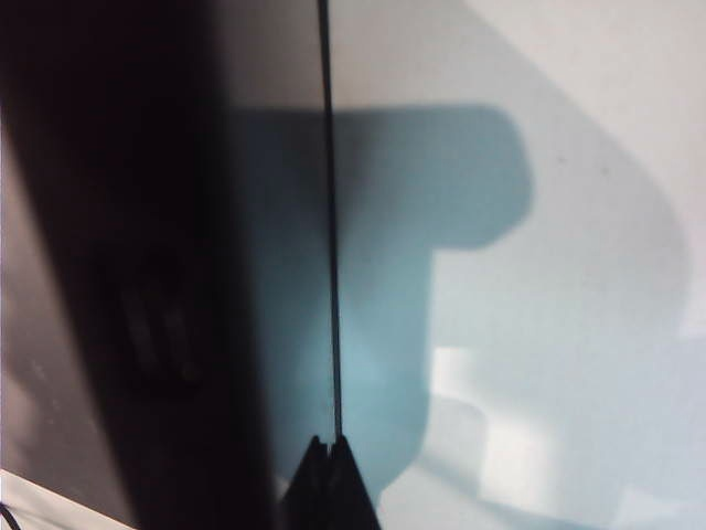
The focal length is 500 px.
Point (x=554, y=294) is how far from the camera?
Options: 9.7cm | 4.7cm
9.7cm
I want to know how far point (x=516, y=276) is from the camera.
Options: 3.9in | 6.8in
3.9in
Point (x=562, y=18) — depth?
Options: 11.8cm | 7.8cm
7.8cm
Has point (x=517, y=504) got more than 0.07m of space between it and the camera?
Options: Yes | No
Yes
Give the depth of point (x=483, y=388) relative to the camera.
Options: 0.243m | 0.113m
0.113m
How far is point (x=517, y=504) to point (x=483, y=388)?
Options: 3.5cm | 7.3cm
3.5cm
